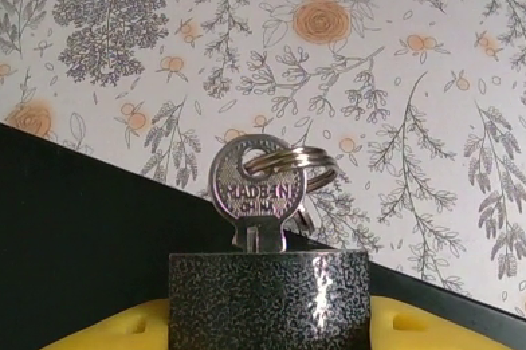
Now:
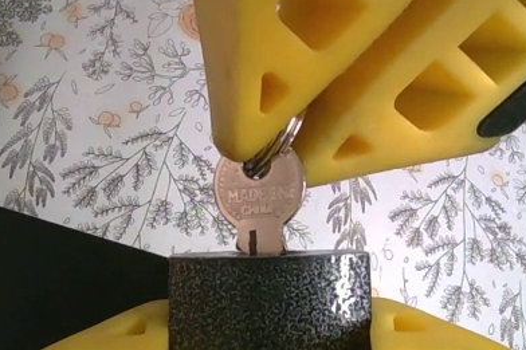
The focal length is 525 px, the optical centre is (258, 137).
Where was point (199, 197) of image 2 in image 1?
[335, 210]
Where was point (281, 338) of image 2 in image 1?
moved
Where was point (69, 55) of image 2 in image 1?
[189, 76]
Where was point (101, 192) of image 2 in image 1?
hidden
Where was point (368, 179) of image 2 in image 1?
[521, 173]
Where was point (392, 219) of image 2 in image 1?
out of view
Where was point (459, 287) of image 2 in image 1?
out of view
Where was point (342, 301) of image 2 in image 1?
moved
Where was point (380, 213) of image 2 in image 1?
out of view
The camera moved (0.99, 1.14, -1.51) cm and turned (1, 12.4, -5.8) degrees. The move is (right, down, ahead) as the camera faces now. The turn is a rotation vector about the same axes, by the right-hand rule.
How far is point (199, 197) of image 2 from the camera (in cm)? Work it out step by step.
Same point in image 1: (335, 210)
Lens distortion: small
Without the rotation = (335, 210) rotated by (-1, -12.4, 5.8) degrees = (213, 221)
Shift in y = 221 − 197 = 24 px
Pixels from centre = 221 − 137 = 84 px
Depth = (focal length × move down − pixels from centre × move ahead) / shift = (525 × 1.14 − 84 × (-1.51)) / 24 = (598.5 − (-126.84)) / 24 = 725.34 / 24 = 30.2 cm
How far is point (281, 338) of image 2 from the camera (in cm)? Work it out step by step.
Same point in image 1: it moved, so can't triangulate
Depth by eye ≈ 7.6 cm
